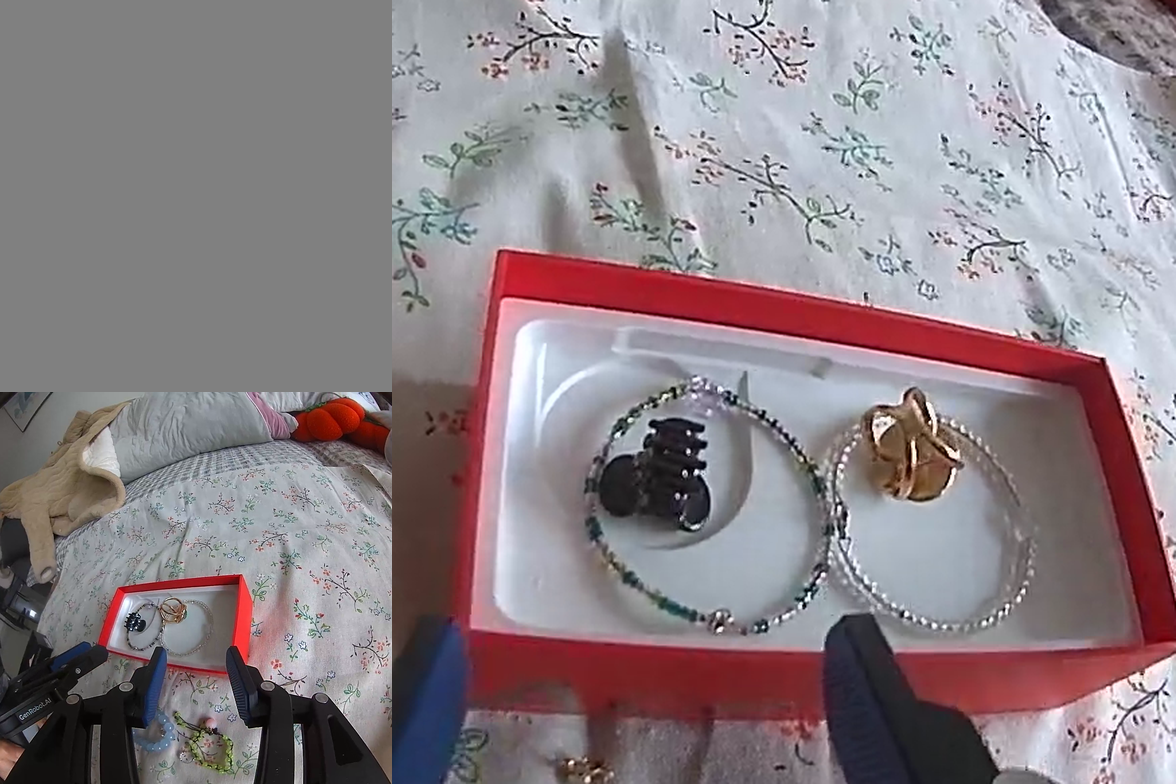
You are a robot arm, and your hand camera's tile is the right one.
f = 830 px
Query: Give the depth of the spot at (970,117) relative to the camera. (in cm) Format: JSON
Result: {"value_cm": 43.3}
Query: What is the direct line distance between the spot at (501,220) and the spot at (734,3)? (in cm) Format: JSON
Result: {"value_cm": 20.1}
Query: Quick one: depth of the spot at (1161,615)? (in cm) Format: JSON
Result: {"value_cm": 20.0}
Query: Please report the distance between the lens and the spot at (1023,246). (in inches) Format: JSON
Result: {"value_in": 14.4}
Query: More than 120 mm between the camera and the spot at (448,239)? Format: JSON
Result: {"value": true}
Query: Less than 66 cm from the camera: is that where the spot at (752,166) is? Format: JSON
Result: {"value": true}
